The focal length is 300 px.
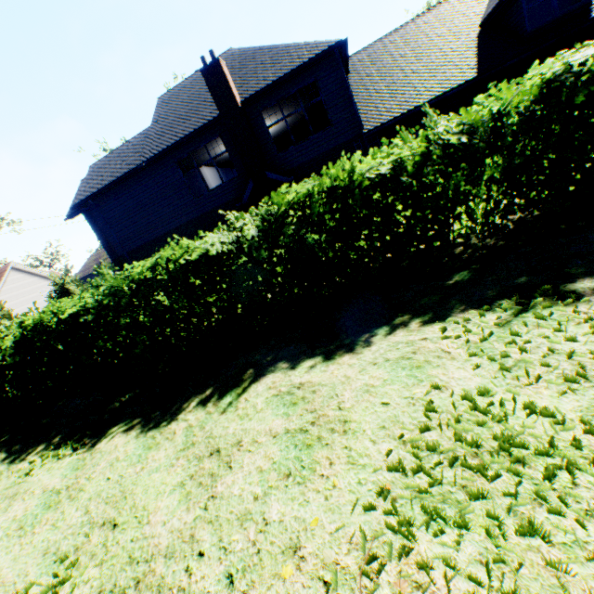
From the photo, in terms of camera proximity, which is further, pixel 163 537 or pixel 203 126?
pixel 203 126

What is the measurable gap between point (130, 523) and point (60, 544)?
38.7 inches

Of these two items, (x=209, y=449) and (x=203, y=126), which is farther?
(x=203, y=126)

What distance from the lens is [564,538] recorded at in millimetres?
1599

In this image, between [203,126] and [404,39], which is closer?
[203,126]

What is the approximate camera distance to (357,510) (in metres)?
2.09

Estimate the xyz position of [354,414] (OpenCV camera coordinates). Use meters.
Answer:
(0.56, 1.16, 2.92)

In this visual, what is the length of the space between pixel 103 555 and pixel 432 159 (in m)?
6.77

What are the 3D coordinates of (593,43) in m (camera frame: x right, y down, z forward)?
(3.83, -3.28, 3.83)

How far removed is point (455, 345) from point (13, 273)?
61202 mm

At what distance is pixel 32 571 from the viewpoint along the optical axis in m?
3.18

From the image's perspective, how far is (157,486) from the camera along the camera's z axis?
3590 millimetres

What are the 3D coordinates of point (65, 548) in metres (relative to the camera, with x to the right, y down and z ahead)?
(-2.59, 2.81, 3.32)

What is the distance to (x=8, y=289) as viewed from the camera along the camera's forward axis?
4375 cm

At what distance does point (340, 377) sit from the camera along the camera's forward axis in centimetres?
358

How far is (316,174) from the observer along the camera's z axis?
14.1m

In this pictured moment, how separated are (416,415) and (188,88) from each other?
68.7ft

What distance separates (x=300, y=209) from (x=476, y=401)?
4087 mm

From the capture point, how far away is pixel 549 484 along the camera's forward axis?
1.84m

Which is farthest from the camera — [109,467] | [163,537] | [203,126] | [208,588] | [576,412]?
[203,126]

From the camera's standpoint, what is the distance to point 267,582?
192 cm

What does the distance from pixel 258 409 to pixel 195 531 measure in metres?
1.37

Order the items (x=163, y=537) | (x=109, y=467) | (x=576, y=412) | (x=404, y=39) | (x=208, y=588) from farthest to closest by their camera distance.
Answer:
(x=404, y=39)
(x=109, y=467)
(x=163, y=537)
(x=576, y=412)
(x=208, y=588)
